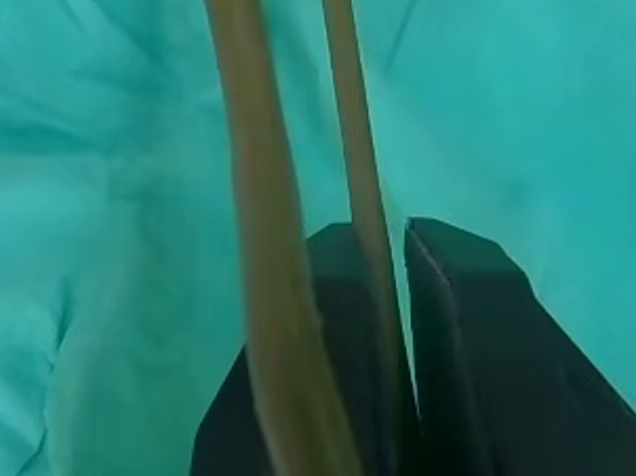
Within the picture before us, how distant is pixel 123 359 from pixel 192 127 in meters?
0.055

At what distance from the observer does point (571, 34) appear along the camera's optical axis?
0.623 feet

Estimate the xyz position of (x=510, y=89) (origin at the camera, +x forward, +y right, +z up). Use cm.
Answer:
(18.9, 4.4, 3.4)

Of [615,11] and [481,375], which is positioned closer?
[481,375]

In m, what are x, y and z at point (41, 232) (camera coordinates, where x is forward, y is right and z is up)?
(0.181, -0.060, 0.001)

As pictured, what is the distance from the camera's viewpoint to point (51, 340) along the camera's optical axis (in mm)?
174

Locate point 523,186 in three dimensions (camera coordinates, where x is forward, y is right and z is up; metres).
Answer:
(0.183, 0.045, 0.012)

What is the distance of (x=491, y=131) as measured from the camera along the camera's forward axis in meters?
0.187

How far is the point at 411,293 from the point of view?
89mm

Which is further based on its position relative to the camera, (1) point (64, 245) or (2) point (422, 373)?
(1) point (64, 245)

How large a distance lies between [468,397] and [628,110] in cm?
13.8

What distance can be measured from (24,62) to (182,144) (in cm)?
4.9

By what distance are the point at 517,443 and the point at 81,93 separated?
0.160 meters

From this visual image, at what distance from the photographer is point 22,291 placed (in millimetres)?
176

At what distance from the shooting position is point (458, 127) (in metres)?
0.187

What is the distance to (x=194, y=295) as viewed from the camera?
175 millimetres

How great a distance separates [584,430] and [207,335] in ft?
0.382

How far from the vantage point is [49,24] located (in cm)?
20.5

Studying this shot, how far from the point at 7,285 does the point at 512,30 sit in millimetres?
126

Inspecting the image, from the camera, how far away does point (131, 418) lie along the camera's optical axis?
0.549 feet
